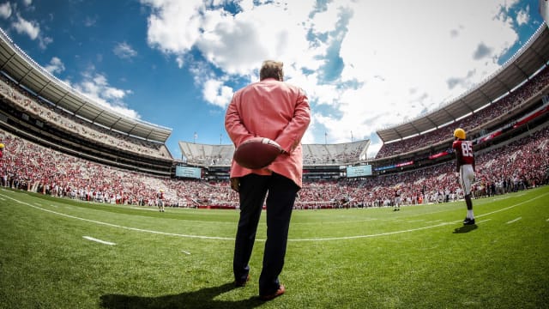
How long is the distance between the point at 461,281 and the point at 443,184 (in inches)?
1695

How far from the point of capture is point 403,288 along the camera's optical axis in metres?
2.08

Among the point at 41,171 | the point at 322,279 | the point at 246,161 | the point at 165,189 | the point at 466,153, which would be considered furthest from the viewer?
the point at 165,189

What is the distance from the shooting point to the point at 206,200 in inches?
2130

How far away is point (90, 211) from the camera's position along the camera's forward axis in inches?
410

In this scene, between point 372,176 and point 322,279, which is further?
point 372,176

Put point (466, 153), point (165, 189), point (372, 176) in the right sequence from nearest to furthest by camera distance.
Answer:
point (466, 153) < point (165, 189) < point (372, 176)

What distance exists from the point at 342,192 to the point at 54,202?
5361 cm

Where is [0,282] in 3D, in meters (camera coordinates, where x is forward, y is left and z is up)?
(1.87, 2.14, -1.00)

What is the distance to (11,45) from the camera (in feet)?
115

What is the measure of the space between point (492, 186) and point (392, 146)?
1592 inches

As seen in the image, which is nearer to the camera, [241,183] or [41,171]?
[241,183]

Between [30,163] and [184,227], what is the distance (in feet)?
118

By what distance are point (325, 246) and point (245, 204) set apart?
252 cm

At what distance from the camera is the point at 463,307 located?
1663 millimetres

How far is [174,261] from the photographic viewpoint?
310 cm

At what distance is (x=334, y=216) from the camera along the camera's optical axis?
15.9m

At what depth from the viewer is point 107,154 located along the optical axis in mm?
51750

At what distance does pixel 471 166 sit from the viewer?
218 inches

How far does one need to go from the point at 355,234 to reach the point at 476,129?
48.2 m

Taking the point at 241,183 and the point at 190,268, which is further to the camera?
the point at 190,268

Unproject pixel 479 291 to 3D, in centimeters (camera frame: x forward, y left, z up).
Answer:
(187, -160, -107)

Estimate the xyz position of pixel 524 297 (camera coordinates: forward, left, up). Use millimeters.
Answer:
(1677, -1748, -999)
